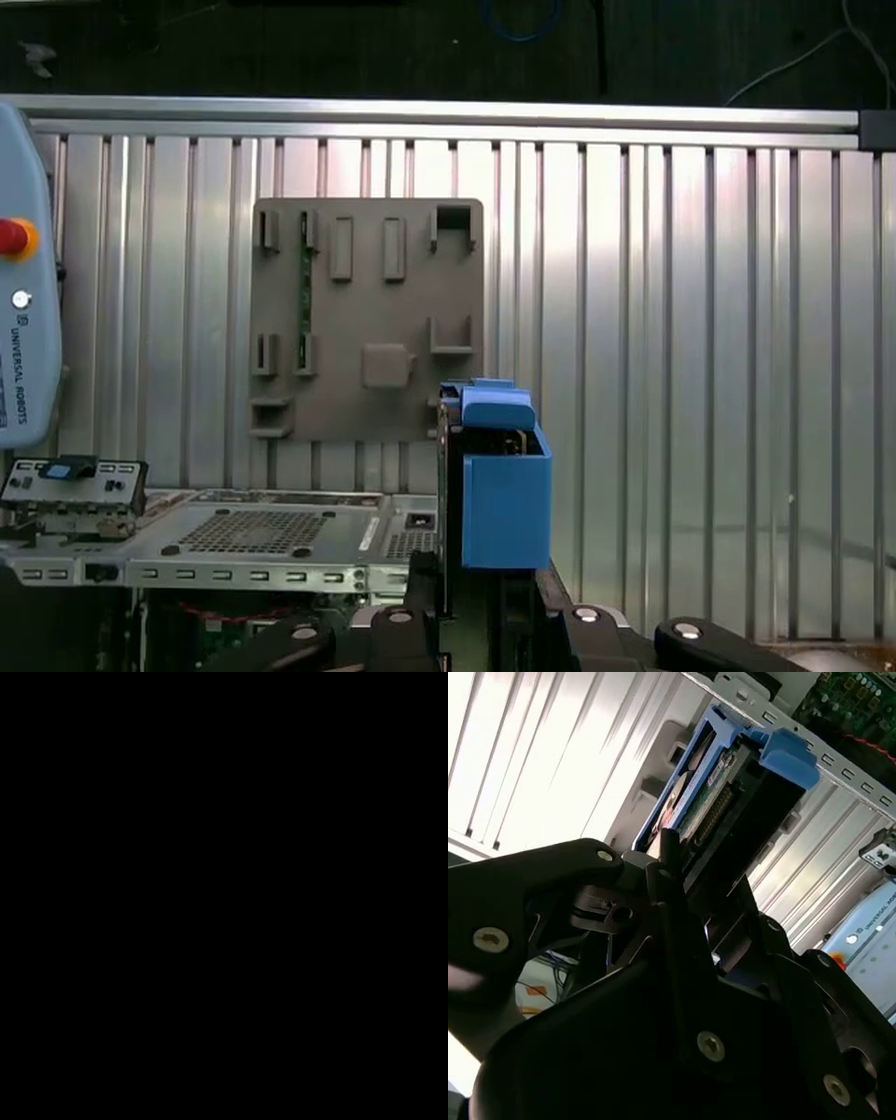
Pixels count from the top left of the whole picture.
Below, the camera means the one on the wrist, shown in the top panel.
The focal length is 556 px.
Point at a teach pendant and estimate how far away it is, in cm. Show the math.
Location: (27, 278)
Opposite edges: (30, 133), (30, 446)
Size in pixels = 446 - 133 = 313 px
Actual size: about 26.3 cm
Distance = focal length * actual size / size in pixels = 556 * 26.3 / 313 = 46.7 cm
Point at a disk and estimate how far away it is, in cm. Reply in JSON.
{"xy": [497, 483], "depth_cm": 12.0}
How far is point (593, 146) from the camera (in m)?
0.51
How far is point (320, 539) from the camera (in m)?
0.37
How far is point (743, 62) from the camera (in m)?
1.35
